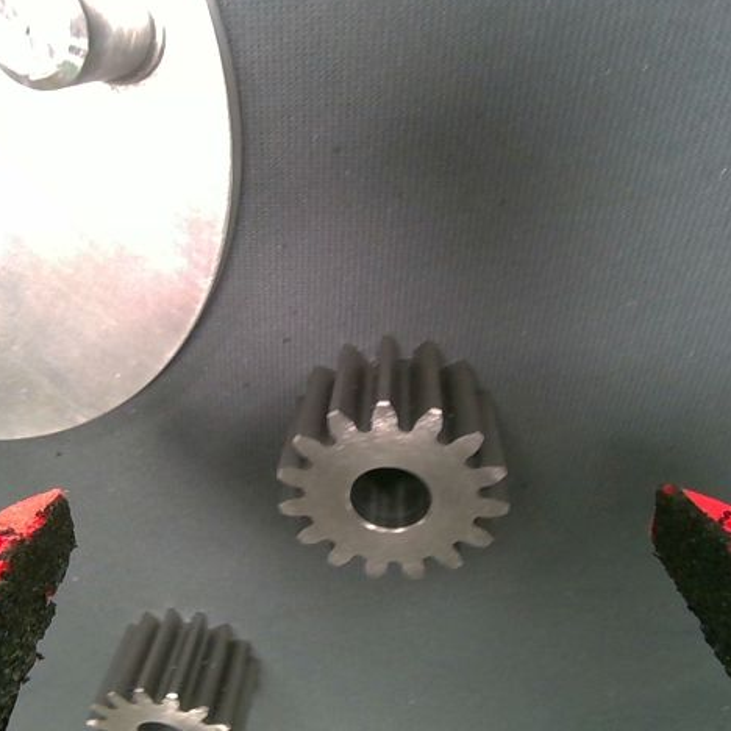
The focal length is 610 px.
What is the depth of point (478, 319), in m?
0.12
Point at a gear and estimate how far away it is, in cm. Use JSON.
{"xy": [392, 453], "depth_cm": 10.5}
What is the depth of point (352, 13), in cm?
9.5
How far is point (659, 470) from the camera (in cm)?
13.1
